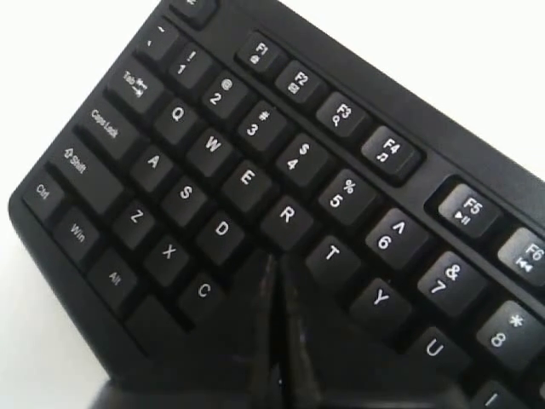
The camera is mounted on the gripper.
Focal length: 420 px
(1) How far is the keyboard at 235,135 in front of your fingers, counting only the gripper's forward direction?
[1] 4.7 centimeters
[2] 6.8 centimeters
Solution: [1] 4.7 centimeters
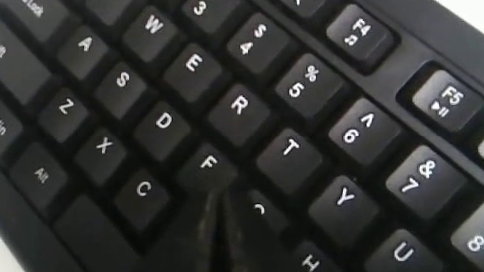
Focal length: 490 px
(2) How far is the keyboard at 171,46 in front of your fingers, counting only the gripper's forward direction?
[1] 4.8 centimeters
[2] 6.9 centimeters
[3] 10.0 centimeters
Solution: [1] 4.8 centimeters
